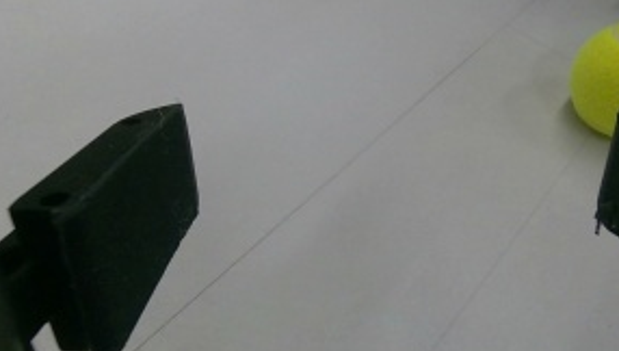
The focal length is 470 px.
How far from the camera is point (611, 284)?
21.0 cm

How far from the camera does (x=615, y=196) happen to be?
0.084m

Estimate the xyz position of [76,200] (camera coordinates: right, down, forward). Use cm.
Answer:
(-3.2, 0.3, 6.9)

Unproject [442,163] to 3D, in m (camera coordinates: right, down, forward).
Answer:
(0.074, -0.007, 0.254)

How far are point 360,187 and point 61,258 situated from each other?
187 millimetres

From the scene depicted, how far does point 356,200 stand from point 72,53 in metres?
0.201

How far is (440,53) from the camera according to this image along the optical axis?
0.307m

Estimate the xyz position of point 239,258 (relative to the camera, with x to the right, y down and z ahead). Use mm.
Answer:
(-31, 38, 222)

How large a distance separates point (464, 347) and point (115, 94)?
0.232 metres

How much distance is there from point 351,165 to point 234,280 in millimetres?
85

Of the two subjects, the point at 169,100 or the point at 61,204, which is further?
the point at 169,100

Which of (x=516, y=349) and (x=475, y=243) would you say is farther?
(x=475, y=243)

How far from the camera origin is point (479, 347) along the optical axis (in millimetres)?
196

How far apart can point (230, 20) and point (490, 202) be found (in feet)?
0.685

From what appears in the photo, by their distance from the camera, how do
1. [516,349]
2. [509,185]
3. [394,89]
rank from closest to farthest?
[516,349], [509,185], [394,89]

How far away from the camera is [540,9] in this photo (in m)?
0.338

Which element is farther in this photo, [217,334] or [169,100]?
[169,100]

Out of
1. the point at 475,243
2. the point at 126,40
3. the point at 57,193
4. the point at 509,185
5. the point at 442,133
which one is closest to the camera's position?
the point at 57,193

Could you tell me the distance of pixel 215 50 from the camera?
12.10 inches

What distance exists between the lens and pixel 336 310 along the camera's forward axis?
8.18 inches

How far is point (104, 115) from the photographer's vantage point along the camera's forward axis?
274mm

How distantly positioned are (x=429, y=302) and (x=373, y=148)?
91 millimetres

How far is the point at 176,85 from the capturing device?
0.948 feet
